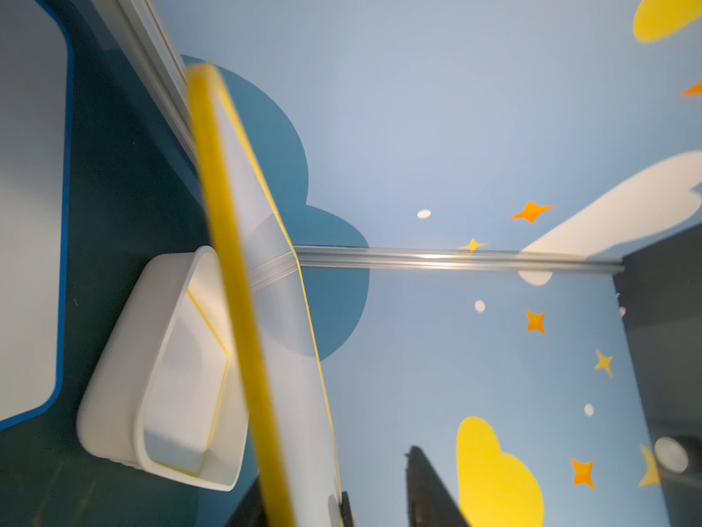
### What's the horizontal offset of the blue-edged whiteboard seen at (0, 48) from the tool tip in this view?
left: 22.8cm

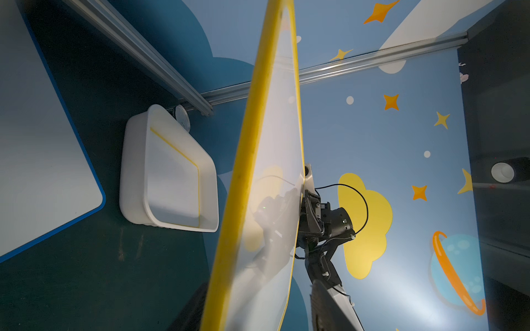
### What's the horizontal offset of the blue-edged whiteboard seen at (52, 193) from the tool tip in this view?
left: 27.3cm

